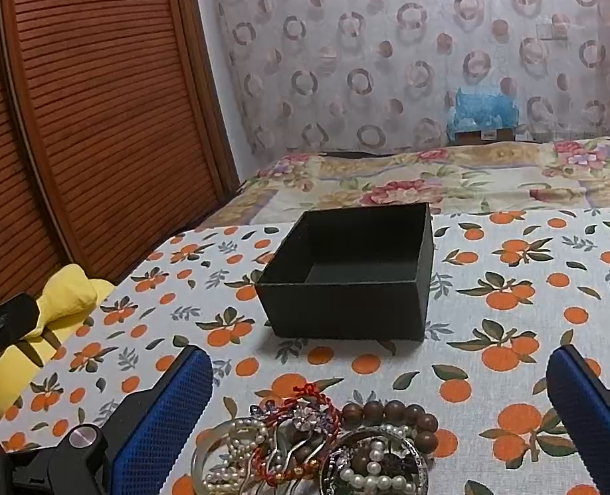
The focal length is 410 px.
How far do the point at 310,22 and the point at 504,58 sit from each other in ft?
3.48

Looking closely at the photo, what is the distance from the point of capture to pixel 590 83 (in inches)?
62.64

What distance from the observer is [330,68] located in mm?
2106

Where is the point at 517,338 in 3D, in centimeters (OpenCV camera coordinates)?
(15.5, 6.9, 27.0)

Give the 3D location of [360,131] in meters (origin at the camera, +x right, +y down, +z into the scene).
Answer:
(0.302, -0.654, 2.236)

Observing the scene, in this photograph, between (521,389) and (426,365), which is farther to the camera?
(426,365)

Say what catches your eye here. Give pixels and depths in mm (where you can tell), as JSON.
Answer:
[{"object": "white cloth", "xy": [583, 318], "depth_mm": 259}, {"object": "open square box", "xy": [345, 277]}, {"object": "pale smooth bangle", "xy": [208, 467]}, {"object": "twisted red cord bracelet", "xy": [307, 393]}]

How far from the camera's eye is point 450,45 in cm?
183.8

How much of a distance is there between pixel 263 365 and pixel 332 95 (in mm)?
2093

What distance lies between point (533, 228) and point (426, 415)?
26.4cm

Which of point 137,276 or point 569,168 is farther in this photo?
point 569,168

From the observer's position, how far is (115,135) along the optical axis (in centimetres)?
107.0

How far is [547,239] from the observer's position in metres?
0.36

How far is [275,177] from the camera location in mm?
1538

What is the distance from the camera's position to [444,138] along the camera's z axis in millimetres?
2090

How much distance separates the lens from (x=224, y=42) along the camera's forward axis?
87.35 inches

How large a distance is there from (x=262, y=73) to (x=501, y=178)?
1.61 metres

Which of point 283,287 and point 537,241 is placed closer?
point 283,287
